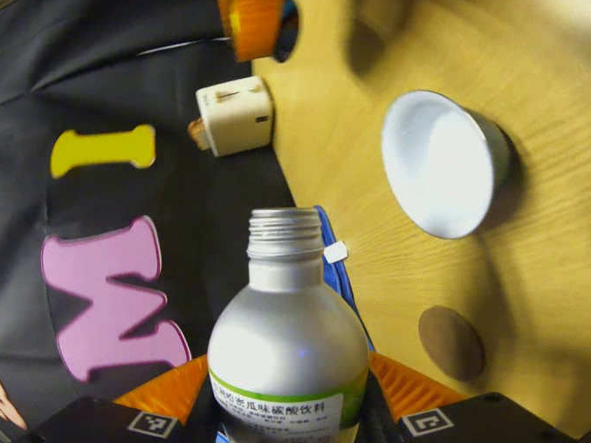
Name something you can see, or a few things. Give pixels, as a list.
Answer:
- coaster (450,343)

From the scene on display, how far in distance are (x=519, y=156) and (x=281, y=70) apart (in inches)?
19.83

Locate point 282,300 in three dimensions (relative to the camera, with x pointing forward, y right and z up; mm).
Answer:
(89, -4, -30)

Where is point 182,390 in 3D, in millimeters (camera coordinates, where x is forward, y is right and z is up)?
(87, -45, -78)

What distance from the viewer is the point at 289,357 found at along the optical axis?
76 millimetres

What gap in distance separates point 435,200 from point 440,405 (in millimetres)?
118

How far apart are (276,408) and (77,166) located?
76.6 centimetres

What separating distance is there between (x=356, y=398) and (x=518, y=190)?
0.485 ft

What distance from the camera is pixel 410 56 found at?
0.528ft

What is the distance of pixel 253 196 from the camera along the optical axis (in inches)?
25.85

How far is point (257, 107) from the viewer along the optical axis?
57.4 cm

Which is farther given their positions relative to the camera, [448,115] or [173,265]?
[173,265]

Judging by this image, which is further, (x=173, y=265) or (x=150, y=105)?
(x=150, y=105)

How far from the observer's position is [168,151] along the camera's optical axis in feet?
2.131

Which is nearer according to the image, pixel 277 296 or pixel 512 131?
pixel 277 296

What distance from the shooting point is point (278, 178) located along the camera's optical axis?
2.293 feet

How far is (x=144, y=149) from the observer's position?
0.636 m

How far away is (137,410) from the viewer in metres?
0.062
